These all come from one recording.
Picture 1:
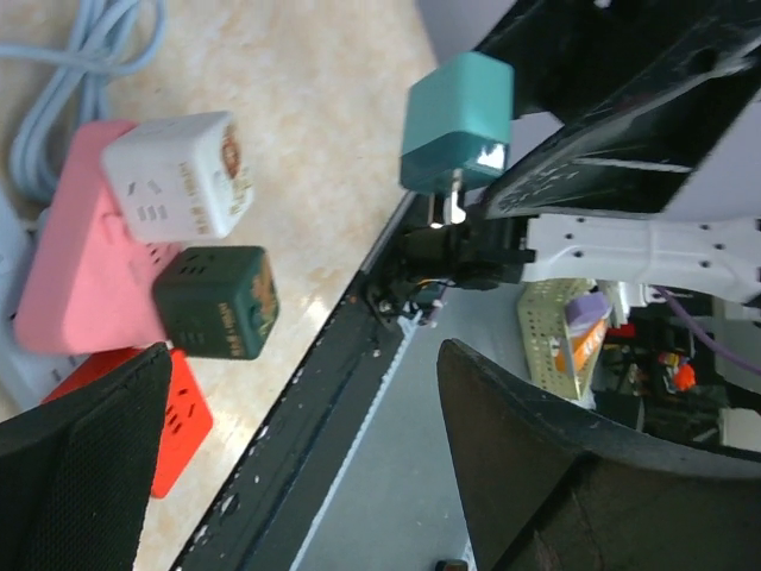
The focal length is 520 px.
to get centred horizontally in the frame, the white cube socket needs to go right.
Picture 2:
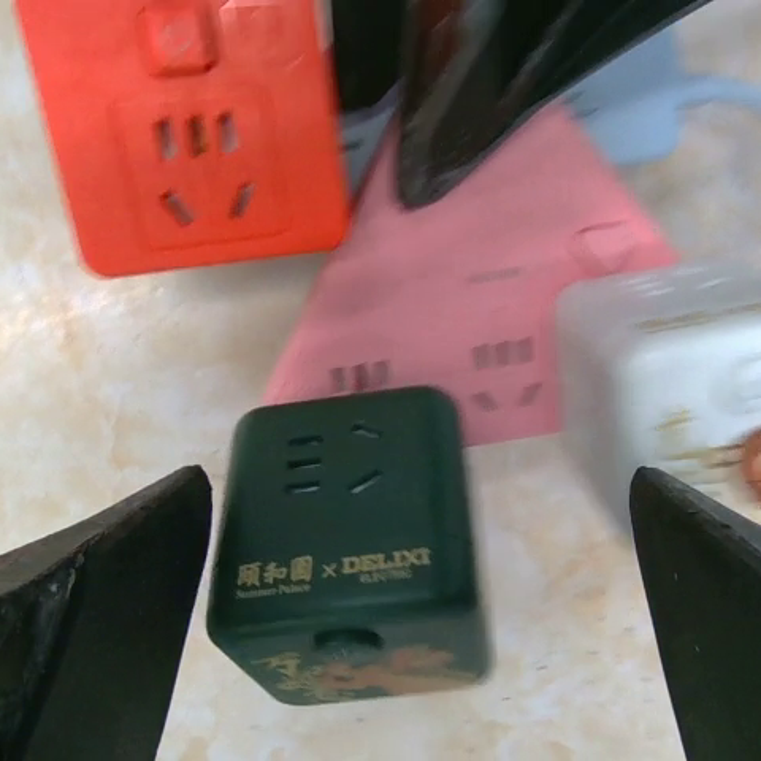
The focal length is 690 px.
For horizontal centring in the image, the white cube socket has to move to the left.
